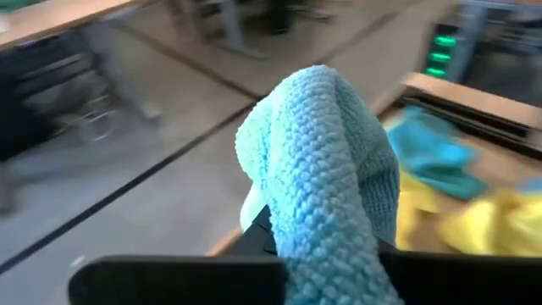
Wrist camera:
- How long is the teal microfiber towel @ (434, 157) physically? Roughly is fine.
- 20 cm
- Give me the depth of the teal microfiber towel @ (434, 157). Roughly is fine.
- 54 cm
